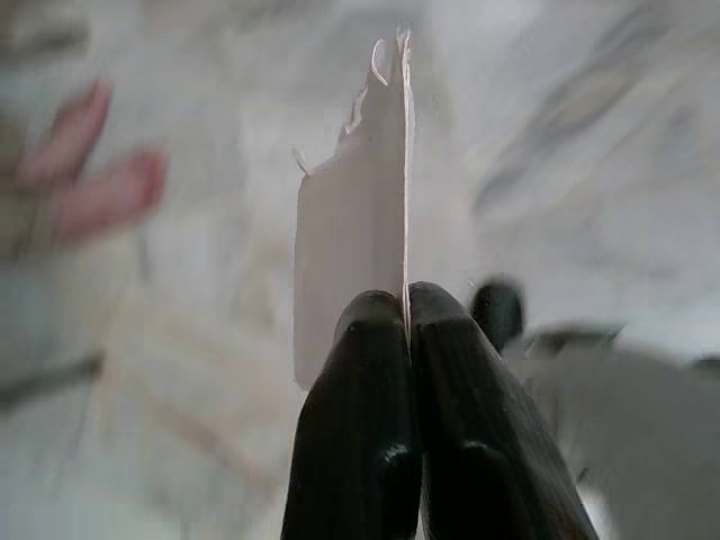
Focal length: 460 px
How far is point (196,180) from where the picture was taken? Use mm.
785 millimeters
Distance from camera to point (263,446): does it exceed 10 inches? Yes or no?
yes
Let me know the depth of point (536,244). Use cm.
63.1 centimeters
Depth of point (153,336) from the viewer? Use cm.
78.9 centimeters
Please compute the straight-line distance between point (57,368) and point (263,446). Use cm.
44.0 centimeters
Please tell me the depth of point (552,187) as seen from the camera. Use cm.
63.8 centimeters
